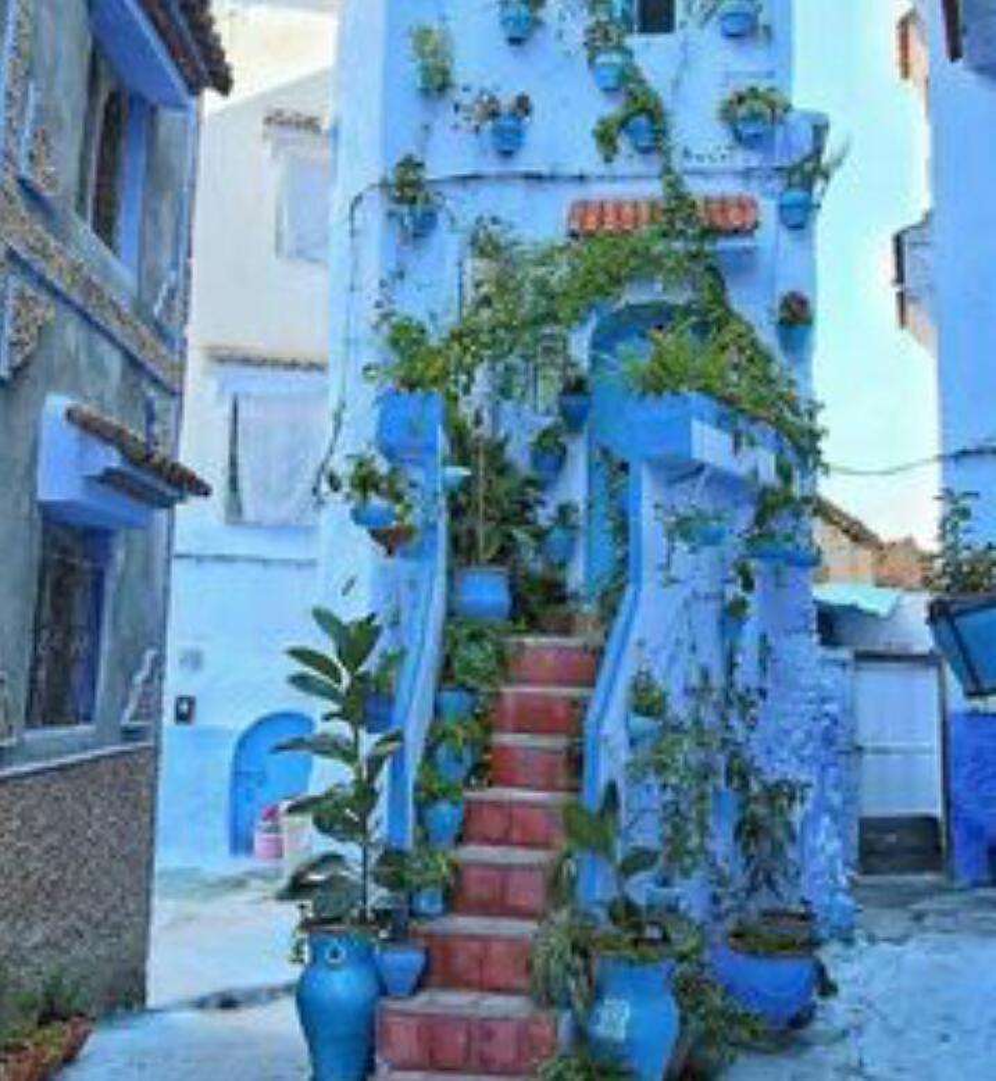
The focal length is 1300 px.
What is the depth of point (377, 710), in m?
7.309
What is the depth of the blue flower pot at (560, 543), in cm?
1032.8
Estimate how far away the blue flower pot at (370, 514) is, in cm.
825.0
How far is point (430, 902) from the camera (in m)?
6.824
